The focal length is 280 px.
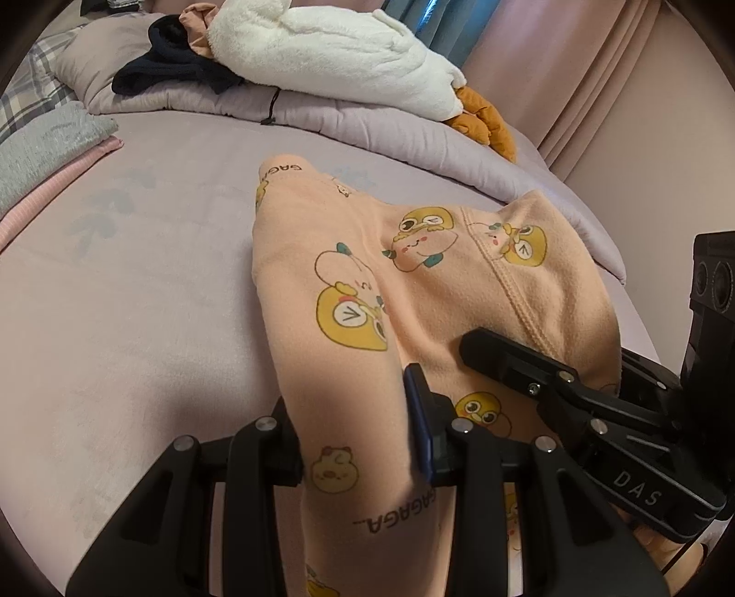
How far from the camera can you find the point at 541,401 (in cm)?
9.1

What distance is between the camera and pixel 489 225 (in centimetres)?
14.5

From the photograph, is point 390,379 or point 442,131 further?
point 442,131

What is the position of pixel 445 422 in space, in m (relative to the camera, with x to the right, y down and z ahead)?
(0.025, 0.039, 0.083)

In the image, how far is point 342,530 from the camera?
65 millimetres

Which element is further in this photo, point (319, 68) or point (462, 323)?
point (319, 68)

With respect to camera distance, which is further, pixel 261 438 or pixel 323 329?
pixel 323 329

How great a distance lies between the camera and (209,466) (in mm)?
62

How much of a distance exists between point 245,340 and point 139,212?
14.5 centimetres

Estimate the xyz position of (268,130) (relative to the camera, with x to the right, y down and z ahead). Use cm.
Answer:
(-13.4, -22.9, 31.5)

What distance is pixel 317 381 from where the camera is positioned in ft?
0.28

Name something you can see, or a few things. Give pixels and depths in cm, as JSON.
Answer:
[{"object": "small peach garment", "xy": [368, 285], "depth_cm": 11.6}, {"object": "lilac bed sheet", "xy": [138, 299], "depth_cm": 12.5}]

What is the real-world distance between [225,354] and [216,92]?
1.257 feet

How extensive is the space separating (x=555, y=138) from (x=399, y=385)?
130.0cm

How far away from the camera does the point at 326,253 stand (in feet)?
0.37

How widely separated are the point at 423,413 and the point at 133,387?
0.433ft

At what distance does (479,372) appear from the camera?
114mm

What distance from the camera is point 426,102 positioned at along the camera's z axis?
1.241 feet
